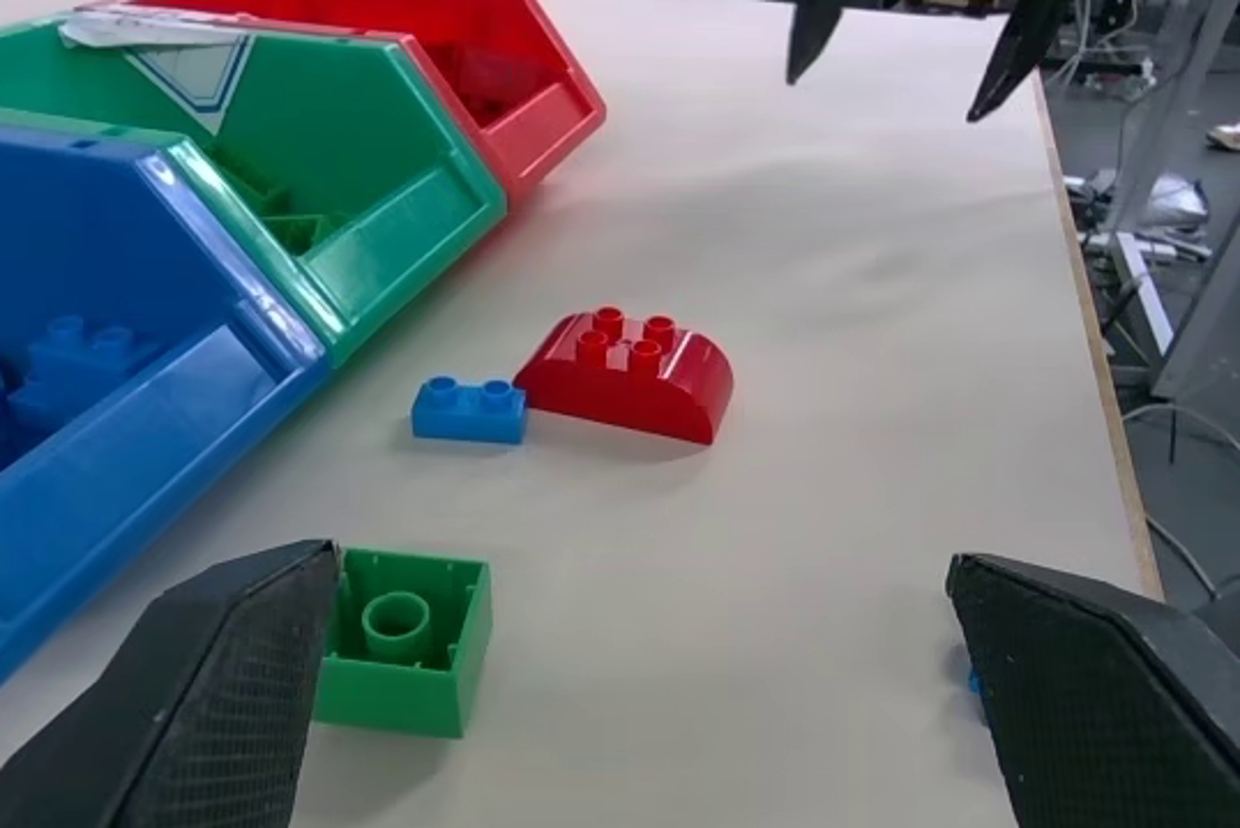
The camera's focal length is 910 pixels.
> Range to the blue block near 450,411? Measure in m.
0.254
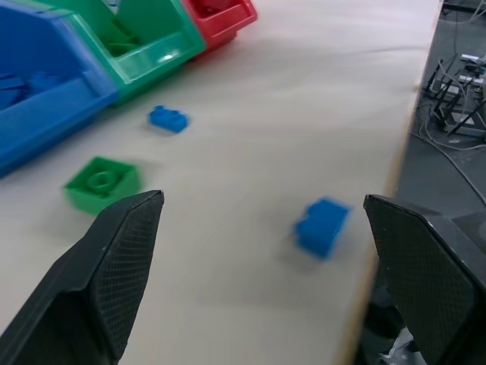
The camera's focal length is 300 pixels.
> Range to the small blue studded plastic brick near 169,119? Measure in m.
0.244
